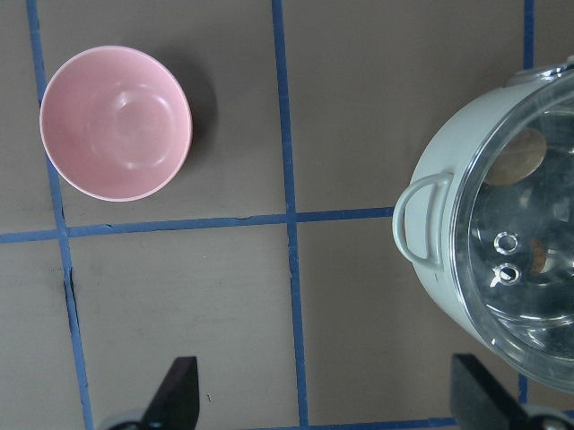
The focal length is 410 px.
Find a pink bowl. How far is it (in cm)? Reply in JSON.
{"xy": [117, 116], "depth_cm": 41.0}
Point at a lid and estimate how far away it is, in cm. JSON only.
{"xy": [511, 245], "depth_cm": 38.6}
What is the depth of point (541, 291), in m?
0.380
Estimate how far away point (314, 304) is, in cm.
43.8
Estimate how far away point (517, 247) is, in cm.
38.5
